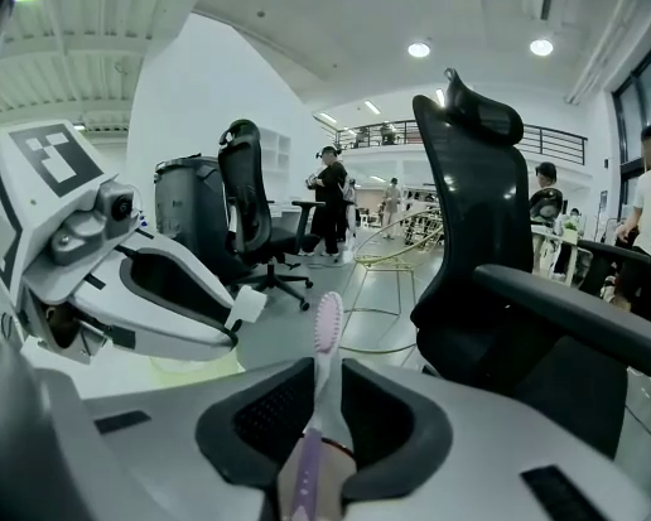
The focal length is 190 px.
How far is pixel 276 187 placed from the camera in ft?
9.843

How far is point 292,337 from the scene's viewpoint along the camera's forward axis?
0.987 m

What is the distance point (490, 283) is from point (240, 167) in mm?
1162

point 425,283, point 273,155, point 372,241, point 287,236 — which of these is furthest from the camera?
point 372,241

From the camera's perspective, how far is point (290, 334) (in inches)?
39.55

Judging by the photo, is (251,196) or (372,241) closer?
(251,196)

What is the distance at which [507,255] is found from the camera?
389 mm

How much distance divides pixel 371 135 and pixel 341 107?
4.649ft

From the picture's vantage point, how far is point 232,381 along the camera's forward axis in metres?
0.068

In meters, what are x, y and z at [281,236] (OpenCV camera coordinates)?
(-0.261, -0.144, 1.123)

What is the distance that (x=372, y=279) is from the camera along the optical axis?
1922 millimetres

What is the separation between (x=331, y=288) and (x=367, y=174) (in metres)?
5.021

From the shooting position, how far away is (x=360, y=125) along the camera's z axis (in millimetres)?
5411

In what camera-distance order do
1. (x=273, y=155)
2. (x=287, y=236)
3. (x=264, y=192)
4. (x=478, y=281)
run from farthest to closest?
1. (x=273, y=155)
2. (x=287, y=236)
3. (x=264, y=192)
4. (x=478, y=281)

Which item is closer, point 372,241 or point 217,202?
point 217,202

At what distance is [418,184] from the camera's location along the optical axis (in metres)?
4.696

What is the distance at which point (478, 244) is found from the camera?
36.1 cm

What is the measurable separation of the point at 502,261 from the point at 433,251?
11.974 feet

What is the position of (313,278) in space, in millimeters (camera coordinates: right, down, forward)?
(-118, 174, 1858)

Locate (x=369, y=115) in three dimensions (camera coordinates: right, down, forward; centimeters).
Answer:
(131.7, -451.6, 501.9)

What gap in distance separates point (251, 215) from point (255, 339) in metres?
0.707

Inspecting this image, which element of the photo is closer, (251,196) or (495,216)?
(495,216)

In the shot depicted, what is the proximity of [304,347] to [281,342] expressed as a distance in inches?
4.97
